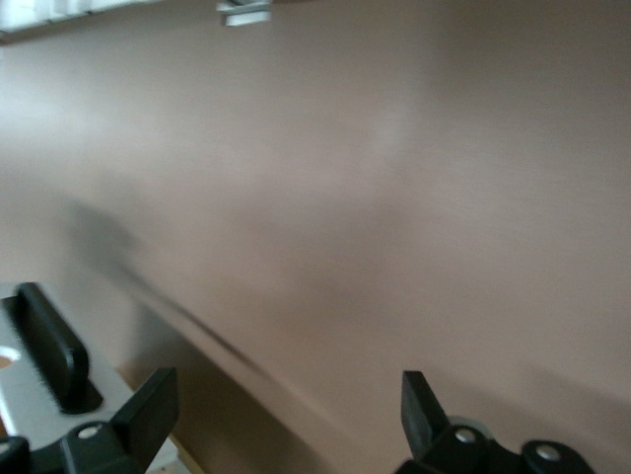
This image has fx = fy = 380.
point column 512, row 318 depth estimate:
0.223 m
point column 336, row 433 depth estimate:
0.302 m
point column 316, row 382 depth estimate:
0.315 m
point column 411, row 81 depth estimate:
0.266 m
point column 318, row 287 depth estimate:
0.316 m
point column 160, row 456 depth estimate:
0.315 m
